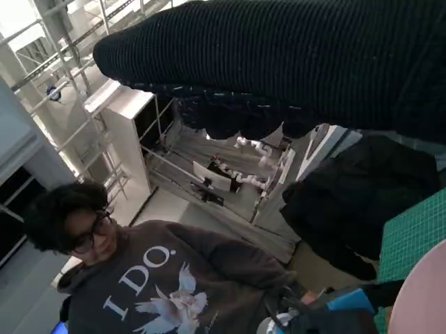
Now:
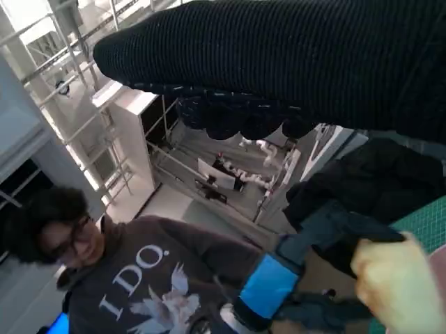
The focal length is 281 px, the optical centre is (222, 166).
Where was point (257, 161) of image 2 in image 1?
[252, 162]
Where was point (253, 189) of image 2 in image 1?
[249, 190]
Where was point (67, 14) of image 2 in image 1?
[56, 19]
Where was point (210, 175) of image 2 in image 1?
[206, 178]
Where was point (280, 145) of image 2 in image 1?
[275, 145]
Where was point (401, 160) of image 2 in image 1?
[395, 156]
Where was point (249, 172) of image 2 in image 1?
[245, 174]
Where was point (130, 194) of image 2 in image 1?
[126, 199]
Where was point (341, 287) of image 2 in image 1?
[339, 284]
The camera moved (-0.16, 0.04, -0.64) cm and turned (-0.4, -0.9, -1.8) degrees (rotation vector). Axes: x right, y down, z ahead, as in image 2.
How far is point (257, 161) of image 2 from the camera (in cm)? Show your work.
Same point in image 1: (252, 162)
Lens distortion: small
Corrected for the turn = (252, 162) rotated by (0.4, 0.9, 1.8) degrees = (257, 161)
Disparity in x = 257 - 257 = 0 px, too small to triangulate
Depth by eye ≈ 501.5 cm
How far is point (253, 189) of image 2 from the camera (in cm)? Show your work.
Same point in image 1: (249, 190)
Lens distortion: small
Corrected for the turn = (249, 190) rotated by (0.4, 0.9, 1.8) degrees = (253, 189)
Disparity in x = 253 - 253 = 0 px, too small to triangulate
Depth by eye ≈ 523.9 cm
